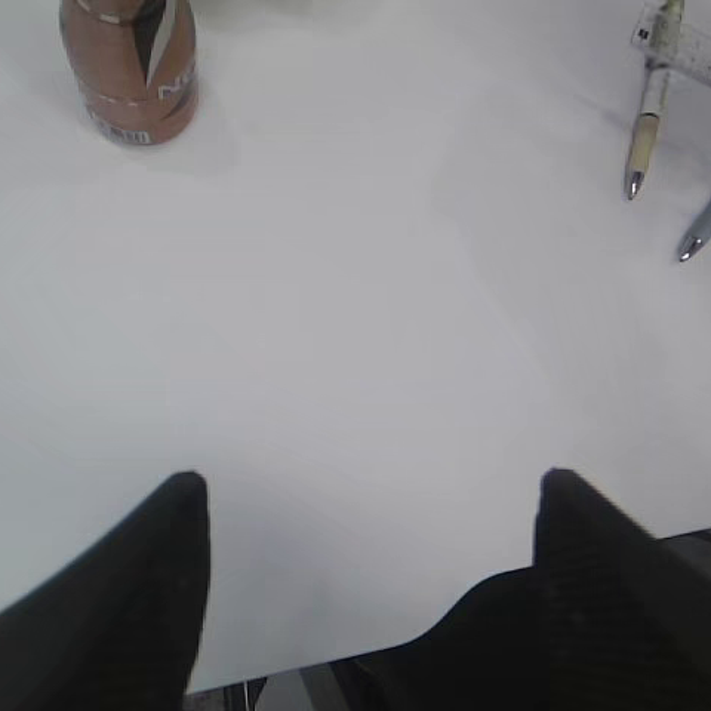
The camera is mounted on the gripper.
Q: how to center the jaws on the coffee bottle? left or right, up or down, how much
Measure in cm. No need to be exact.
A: Left: 10cm, then up: 7cm.
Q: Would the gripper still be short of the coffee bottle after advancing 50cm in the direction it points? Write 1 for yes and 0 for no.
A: 0
